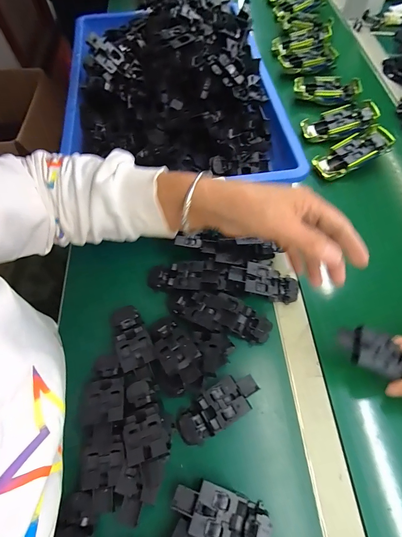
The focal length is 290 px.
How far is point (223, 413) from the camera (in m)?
0.315
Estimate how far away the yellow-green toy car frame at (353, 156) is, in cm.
51.2
